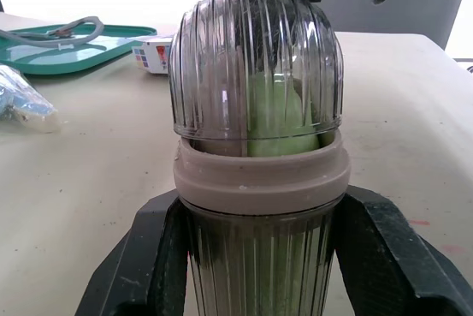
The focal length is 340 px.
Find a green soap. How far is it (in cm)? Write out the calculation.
Position in the image: (285, 118)
Opposite edges: (283, 80), (283, 154)
Size in the image = 154 − 80 = 74 px
Physical size ≈ 1.5 cm
Distance = focal length × physical size ÷ size in the image = 340 × 1.5 ÷ 74 = 6.9 cm
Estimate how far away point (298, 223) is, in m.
0.071
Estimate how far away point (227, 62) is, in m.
0.068
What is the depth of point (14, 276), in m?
0.143
